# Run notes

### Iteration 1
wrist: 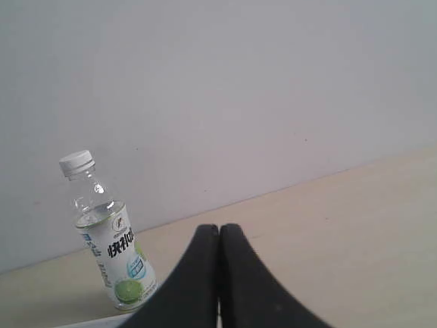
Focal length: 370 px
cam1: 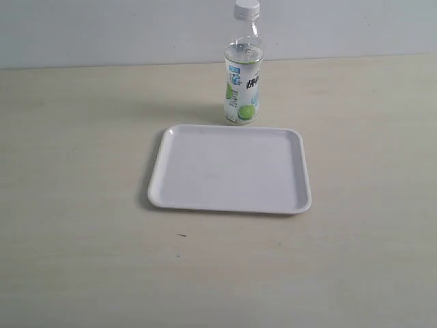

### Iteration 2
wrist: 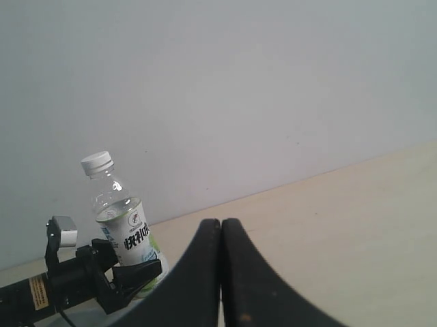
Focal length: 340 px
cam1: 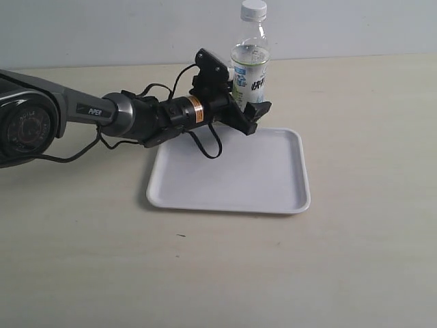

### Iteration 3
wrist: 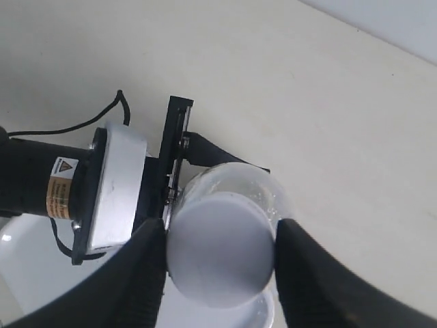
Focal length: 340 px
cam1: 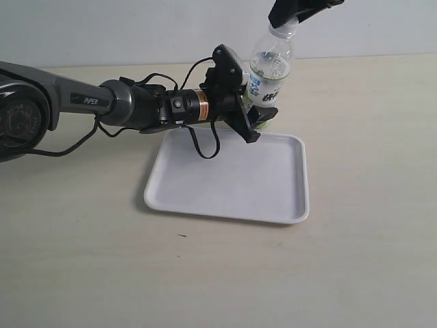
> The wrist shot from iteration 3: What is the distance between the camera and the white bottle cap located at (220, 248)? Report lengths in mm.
101
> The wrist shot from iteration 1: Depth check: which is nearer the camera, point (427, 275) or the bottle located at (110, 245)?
point (427, 275)
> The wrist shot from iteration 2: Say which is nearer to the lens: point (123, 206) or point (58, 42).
point (123, 206)
